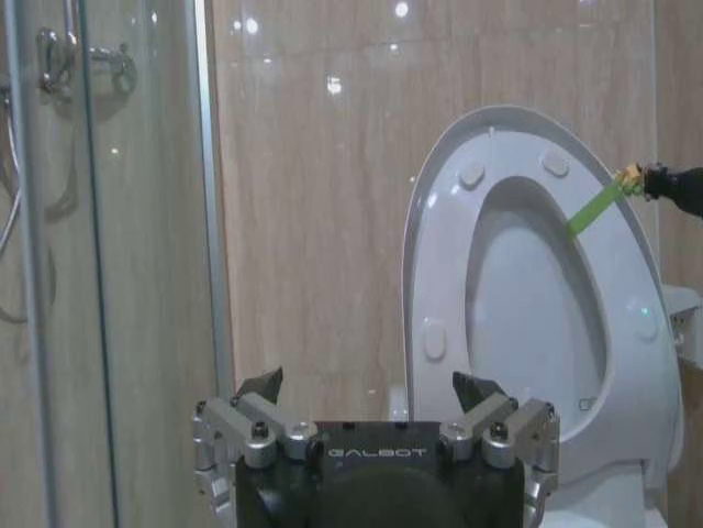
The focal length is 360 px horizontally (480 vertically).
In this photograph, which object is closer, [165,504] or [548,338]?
[548,338]

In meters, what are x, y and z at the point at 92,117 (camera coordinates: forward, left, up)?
(0.506, 0.368, 0.163)

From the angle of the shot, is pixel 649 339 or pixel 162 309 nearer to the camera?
pixel 649 339

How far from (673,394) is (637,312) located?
0.288 ft

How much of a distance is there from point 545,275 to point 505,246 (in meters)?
0.070

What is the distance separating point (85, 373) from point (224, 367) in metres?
0.352

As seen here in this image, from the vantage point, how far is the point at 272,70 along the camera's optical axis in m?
0.884

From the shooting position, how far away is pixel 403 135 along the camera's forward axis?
0.861m

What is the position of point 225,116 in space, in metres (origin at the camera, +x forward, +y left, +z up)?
(0.887, 0.314, 0.287)

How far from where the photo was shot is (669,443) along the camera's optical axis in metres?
0.467

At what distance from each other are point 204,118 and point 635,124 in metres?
1.013

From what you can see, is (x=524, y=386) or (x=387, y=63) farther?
(x=387, y=63)

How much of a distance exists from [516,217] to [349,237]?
384 millimetres

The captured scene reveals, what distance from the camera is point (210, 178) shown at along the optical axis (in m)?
0.853

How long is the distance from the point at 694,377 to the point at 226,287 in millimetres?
1059

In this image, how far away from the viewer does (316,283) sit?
851 mm

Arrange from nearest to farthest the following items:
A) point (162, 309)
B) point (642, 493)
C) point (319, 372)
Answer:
1. point (642, 493)
2. point (162, 309)
3. point (319, 372)

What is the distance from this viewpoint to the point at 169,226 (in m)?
0.742

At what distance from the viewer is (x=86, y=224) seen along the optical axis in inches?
19.81

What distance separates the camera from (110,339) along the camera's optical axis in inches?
22.12

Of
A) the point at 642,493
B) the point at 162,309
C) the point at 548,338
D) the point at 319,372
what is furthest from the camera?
the point at 319,372

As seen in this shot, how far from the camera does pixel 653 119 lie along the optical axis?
81.7cm

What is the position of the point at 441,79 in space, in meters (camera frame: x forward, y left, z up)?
(0.858, -0.215, 0.344)
